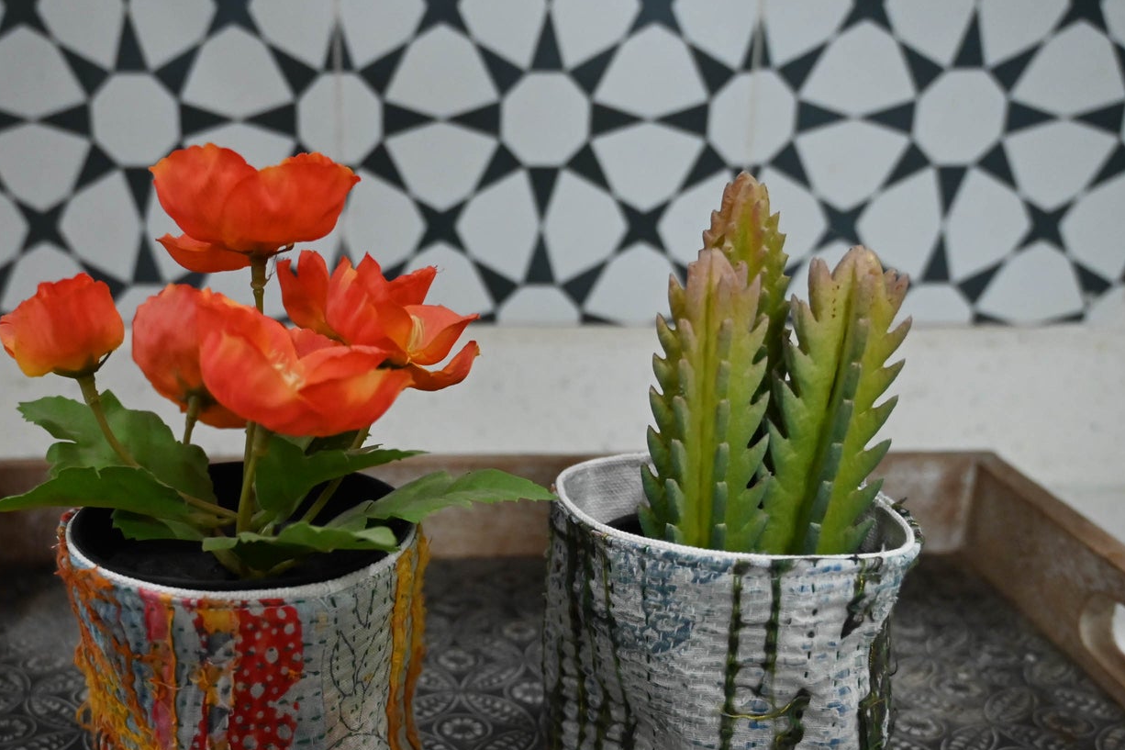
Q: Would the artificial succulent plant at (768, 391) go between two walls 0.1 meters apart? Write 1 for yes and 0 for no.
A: 1
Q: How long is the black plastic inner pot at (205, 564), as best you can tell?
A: About 0.099 meters.
